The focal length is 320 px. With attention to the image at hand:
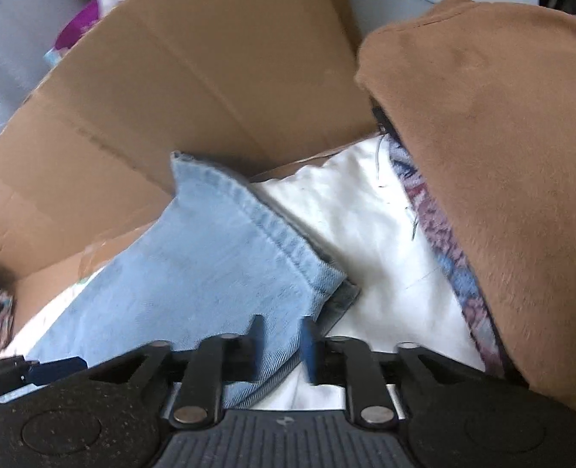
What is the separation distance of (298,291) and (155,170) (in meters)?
0.202

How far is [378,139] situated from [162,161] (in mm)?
199

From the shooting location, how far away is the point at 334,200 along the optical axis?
0.214 metres

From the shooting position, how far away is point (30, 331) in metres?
0.326

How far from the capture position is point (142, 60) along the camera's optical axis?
190 millimetres

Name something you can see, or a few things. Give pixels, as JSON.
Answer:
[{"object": "brown garment", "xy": [526, 171]}]

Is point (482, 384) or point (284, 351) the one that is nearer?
point (482, 384)

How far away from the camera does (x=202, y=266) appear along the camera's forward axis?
9.51 inches

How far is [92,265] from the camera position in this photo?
1.199ft

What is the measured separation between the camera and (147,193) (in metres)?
0.323

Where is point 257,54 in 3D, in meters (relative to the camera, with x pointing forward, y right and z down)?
(0.201, -0.021, -0.129)

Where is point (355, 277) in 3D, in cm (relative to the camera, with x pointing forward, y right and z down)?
(18.7, 4.0, 2.6)

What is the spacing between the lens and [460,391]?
0.058 meters

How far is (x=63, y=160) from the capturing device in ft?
0.901

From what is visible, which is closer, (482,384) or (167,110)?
(482,384)

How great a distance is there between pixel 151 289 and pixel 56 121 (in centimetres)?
18.9

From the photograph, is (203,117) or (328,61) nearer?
(328,61)

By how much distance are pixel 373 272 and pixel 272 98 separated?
0.155 meters
